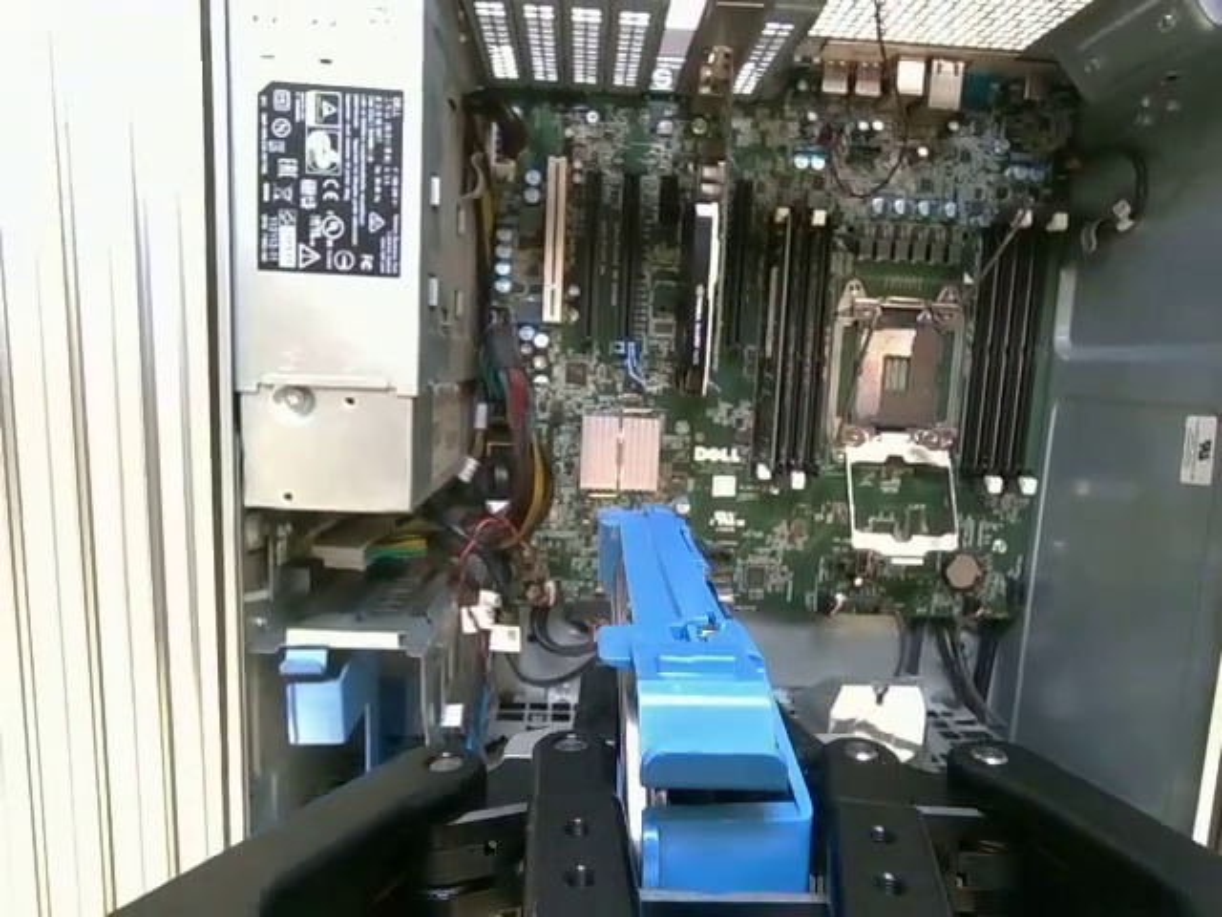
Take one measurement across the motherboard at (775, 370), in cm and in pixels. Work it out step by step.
True size ~ 29.4 cm
Opposite edges: (771, 609), (781, 96)
Size in the image = sqrt((781 - 771)**2 + (609 - 96)**2) = 513 px
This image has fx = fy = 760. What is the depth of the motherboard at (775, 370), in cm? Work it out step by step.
Distance = focal length * true size / size in the image = 760 * 29.4 / 513 = 43.6 cm
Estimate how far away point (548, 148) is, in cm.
41.4
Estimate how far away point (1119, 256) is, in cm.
39.2
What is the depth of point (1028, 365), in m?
0.440
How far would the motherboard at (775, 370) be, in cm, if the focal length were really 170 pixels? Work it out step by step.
Distance = focal length * true size / size in the image = 170 * 29.4 / 513 = 9.7 cm
